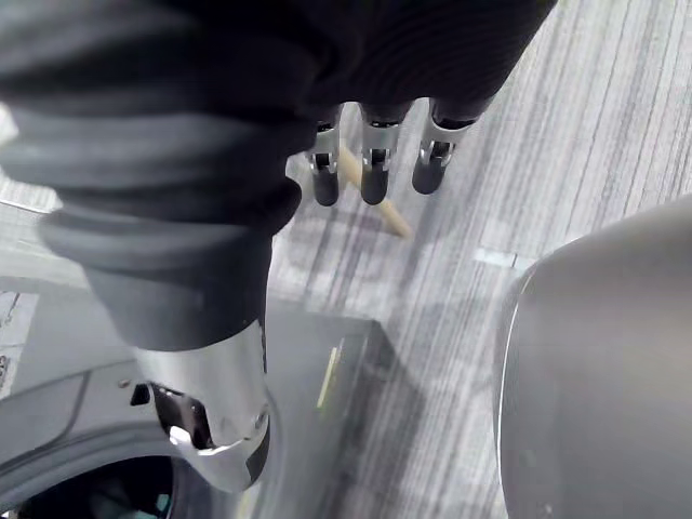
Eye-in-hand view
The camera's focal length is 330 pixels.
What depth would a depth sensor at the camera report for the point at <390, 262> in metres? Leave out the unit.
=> 0.64
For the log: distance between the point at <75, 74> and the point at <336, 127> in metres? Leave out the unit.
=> 0.10
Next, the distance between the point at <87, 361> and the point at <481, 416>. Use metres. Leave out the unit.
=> 0.53
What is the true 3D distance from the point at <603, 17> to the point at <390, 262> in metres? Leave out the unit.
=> 0.55
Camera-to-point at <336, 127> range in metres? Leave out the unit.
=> 0.12
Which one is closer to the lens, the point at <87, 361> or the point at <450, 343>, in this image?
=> point at <87, 361>
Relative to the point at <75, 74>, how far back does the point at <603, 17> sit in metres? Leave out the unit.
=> 0.51
